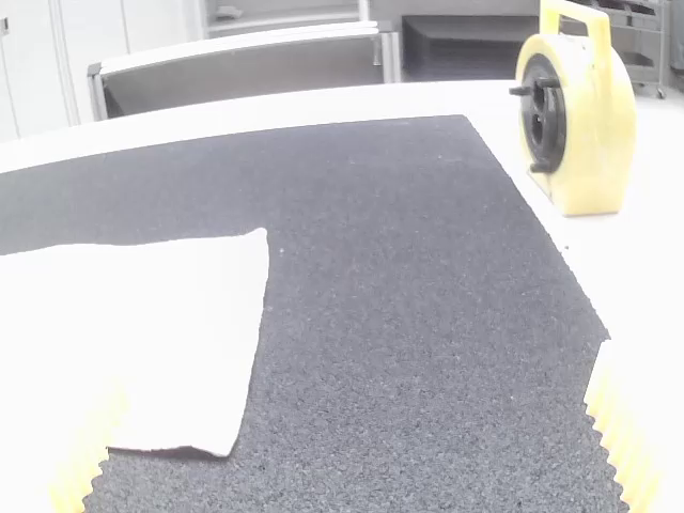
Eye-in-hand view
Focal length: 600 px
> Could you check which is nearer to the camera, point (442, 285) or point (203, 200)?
point (442, 285)
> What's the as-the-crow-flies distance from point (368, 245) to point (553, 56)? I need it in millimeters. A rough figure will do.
268
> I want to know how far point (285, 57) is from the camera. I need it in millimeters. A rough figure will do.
1377
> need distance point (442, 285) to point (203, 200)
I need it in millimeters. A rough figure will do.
323
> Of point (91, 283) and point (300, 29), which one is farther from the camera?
point (300, 29)
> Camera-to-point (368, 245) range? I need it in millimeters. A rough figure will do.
533
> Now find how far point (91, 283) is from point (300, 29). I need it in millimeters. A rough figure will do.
1082
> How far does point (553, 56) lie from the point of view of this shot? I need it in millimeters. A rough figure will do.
525
